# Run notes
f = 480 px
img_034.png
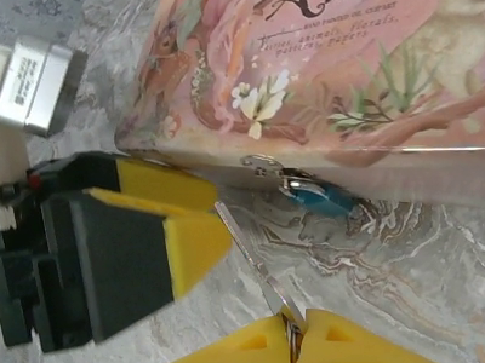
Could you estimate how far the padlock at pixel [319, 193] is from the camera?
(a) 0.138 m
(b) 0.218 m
b

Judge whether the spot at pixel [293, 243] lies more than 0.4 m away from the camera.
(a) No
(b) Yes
a

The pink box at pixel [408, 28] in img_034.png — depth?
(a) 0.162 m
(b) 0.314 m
a

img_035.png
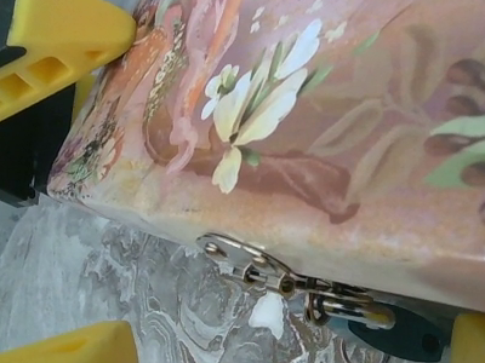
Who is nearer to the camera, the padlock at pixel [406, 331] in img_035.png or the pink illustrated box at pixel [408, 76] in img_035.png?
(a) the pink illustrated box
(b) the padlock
a

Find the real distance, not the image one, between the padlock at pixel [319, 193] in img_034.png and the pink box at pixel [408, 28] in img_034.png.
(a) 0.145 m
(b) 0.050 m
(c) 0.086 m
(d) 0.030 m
c

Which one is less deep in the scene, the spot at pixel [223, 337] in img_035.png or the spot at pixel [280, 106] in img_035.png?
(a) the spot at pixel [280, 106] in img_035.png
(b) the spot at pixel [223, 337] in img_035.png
a

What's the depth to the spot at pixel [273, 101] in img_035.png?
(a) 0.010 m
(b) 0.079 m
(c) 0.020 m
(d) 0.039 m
b

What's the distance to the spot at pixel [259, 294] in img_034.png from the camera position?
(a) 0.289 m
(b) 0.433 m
a

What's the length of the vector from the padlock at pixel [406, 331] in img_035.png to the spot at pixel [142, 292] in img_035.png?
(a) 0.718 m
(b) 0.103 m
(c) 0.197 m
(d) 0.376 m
c

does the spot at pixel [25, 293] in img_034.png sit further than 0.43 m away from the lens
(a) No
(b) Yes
a

